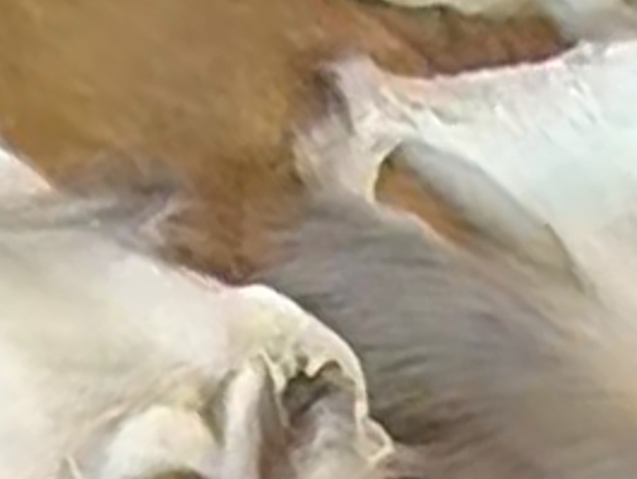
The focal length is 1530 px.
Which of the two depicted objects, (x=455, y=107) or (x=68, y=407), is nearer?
(x=68, y=407)

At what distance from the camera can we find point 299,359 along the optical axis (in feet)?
1.051

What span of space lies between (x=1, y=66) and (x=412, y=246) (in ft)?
0.424

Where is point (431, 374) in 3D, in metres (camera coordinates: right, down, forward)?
(0.023, 0.028, 0.316)

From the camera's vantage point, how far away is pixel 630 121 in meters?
0.354

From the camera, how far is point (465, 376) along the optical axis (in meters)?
0.313

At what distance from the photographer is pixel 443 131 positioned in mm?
362

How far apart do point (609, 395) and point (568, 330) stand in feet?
0.068

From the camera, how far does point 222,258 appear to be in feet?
1.134

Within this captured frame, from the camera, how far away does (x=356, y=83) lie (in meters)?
0.375

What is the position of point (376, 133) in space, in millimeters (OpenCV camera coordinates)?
(14, -25, 368)

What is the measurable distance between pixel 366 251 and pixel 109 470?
0.233 ft

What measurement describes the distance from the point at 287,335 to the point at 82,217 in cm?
5.6

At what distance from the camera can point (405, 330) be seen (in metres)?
0.321

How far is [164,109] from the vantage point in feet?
1.240

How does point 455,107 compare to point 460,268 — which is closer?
point 460,268

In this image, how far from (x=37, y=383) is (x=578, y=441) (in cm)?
11.4

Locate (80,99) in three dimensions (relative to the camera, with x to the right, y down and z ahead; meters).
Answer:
(-0.060, -0.035, 0.384)

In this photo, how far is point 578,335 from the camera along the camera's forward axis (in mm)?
313

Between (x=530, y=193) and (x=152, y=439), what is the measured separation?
107 mm
